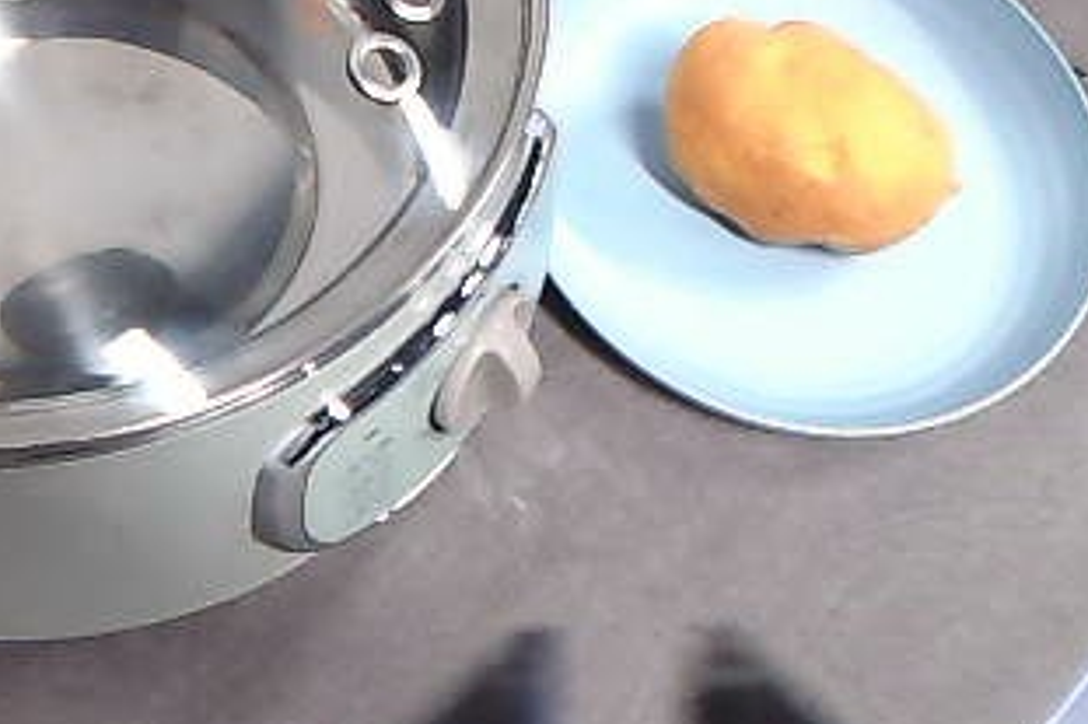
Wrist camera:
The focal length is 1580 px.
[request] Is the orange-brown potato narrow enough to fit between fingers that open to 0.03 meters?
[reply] no
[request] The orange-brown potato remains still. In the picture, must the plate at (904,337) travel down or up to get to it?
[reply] up
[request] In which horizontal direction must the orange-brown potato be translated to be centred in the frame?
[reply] left
